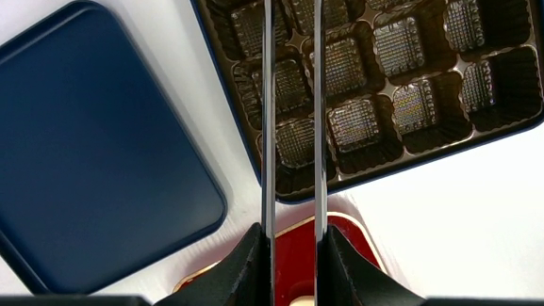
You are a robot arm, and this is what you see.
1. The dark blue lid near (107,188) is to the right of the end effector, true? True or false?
false
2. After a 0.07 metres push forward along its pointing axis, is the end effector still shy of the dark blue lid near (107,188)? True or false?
true
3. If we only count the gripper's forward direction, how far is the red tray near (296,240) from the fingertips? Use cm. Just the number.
7.6
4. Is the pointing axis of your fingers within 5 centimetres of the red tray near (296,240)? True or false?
false
